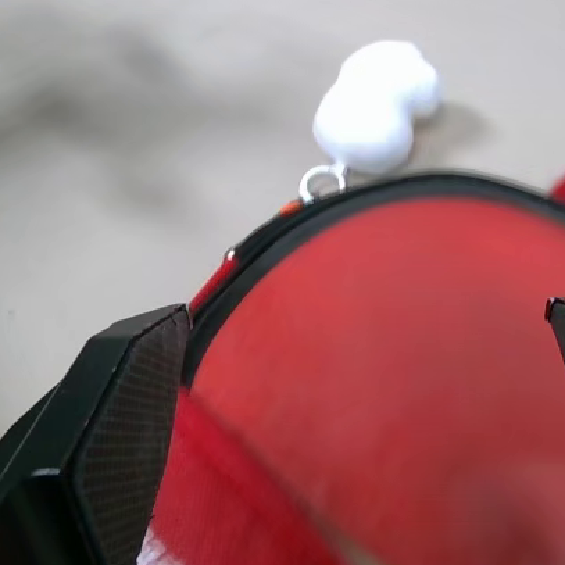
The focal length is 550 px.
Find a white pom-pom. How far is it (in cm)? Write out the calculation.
Position in the image: (385, 88)
Endpoints: (342, 164), (414, 46)
Apparent span = √((414 − 342)² + (164 − 46)²) = 138 px
Real span ≈ 6.6 cm
Depth = focal length × real span / apparent span = 550 × 6.6 / 138 = 26.3 cm
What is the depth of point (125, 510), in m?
0.07
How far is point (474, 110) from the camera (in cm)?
28.5
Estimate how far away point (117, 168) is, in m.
0.30
